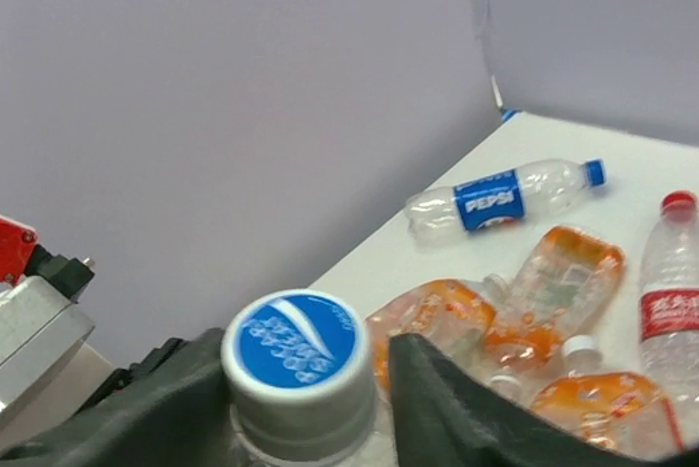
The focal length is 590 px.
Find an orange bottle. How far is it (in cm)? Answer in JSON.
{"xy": [569, 276], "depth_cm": 57.5}
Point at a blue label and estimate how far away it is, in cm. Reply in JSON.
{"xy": [295, 346], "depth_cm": 11.5}
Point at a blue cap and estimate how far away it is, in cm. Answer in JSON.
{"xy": [596, 175], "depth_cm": 66.6}
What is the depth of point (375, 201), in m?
0.860
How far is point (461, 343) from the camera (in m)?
0.560
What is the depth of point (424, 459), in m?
0.113
